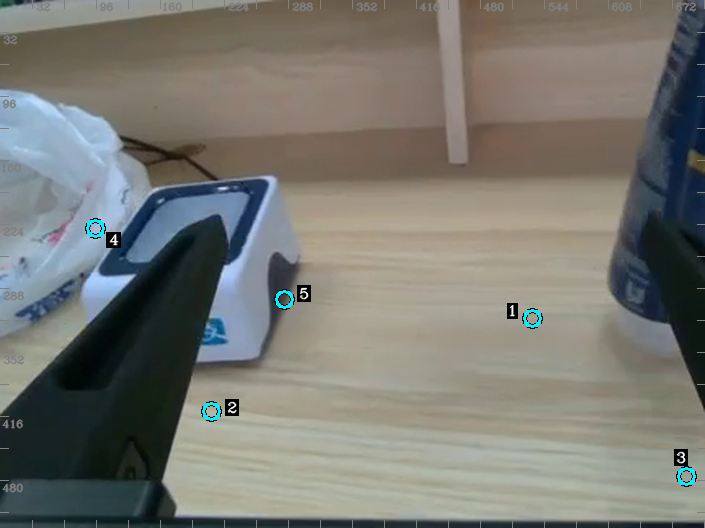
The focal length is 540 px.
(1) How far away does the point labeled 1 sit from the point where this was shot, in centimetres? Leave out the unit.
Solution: 31.2
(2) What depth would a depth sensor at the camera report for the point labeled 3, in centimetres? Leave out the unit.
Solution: 21.8
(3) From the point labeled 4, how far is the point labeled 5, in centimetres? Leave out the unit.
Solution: 17.7
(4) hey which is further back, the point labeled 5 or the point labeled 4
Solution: point labeled 4
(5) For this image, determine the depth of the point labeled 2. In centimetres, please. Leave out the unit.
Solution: 30.5
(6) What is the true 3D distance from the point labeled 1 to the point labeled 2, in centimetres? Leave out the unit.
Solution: 19.2
